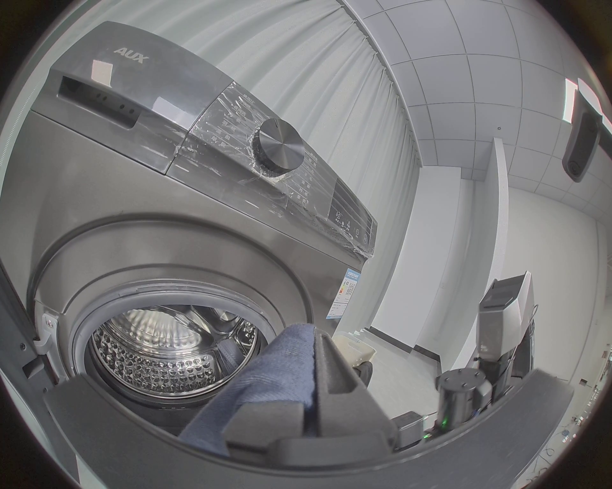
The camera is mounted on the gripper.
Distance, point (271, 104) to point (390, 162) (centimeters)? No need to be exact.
143 centimeters
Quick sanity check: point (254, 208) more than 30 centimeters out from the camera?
no
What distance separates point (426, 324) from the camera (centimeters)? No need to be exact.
191 centimeters
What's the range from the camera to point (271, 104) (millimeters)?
621 millimeters
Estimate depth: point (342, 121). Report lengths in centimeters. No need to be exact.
95 centimeters
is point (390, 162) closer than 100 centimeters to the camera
no
